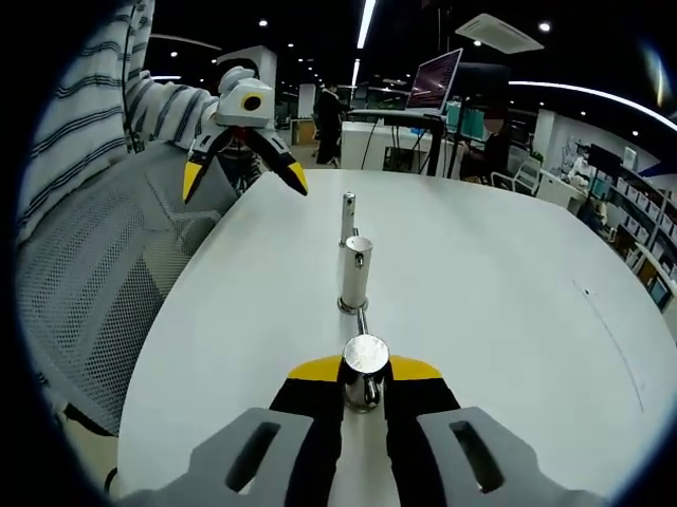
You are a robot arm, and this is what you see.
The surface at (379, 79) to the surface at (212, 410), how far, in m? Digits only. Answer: 6.109
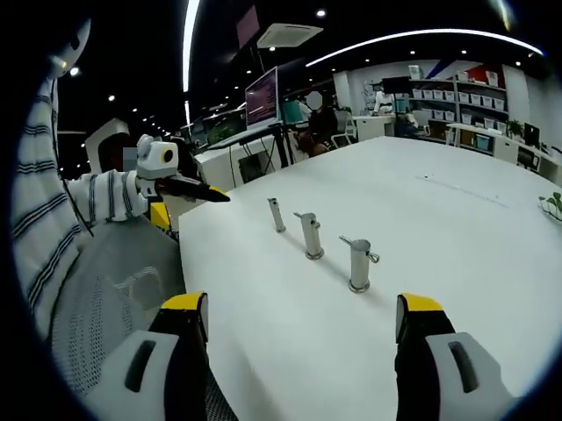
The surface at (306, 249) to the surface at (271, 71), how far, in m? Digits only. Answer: 0.715
